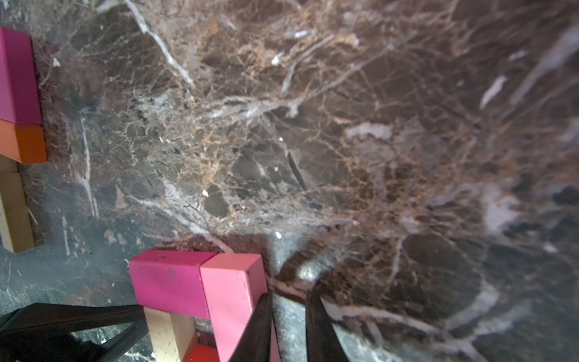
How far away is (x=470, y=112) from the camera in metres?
0.06

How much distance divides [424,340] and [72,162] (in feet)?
0.81

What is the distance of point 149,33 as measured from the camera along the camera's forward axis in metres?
0.11

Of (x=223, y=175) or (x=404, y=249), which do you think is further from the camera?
(x=223, y=175)

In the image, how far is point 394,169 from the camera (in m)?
0.07

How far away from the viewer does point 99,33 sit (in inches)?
4.79

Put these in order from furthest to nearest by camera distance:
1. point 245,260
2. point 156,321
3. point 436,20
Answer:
1. point 156,321
2. point 245,260
3. point 436,20

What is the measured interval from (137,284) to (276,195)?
0.11 m

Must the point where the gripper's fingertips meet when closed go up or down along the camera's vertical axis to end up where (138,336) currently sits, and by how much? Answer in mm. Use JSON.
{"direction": "down", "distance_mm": 49}

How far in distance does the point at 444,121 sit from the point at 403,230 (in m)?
0.04

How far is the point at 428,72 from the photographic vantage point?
0.07m

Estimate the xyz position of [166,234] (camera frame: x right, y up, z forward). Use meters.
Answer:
(-0.076, -0.029, 0.129)

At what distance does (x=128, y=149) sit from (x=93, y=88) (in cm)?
4.6

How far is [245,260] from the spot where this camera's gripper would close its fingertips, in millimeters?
27

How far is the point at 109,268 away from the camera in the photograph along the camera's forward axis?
0.16 meters

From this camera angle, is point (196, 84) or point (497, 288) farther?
point (196, 84)

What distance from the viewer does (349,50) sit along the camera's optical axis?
0.07 metres

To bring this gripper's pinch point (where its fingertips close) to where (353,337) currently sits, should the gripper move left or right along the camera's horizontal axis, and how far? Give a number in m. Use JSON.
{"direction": "right", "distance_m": 0.030}

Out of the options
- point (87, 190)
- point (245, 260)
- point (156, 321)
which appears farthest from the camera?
point (87, 190)

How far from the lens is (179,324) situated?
0.12 metres

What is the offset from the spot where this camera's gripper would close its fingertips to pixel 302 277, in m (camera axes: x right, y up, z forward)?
(0.007, 0.010, 0.001)

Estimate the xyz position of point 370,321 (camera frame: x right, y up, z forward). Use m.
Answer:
(0.036, -0.054, 0.087)

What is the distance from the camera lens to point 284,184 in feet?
0.30

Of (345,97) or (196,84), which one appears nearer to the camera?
(345,97)

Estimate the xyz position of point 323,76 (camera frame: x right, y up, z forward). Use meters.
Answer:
(0.014, 0.039, 0.078)

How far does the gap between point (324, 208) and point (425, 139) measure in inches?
1.69

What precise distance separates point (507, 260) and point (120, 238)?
0.21 meters
